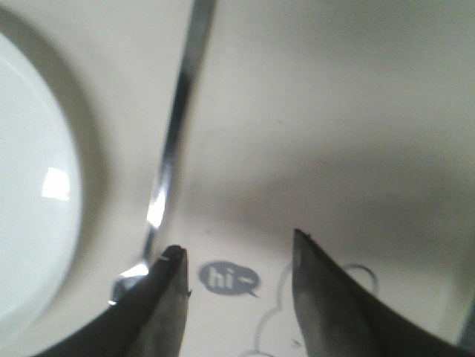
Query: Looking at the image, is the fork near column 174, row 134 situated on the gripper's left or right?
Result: Left
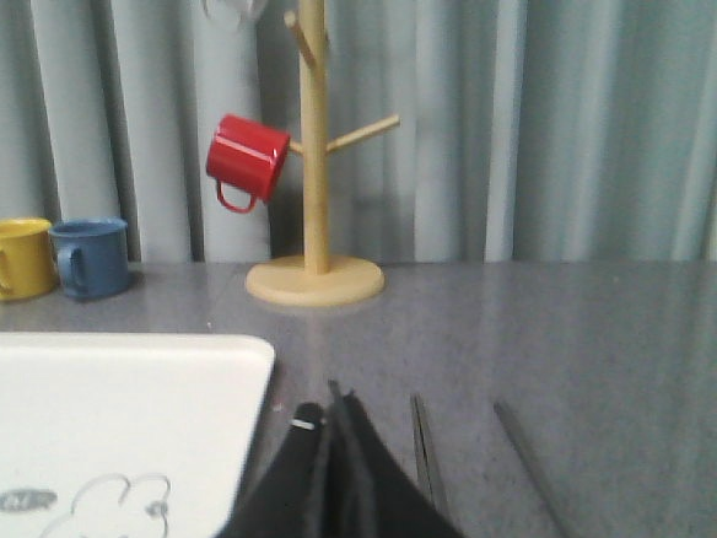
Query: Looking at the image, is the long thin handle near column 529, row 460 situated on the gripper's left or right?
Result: Right
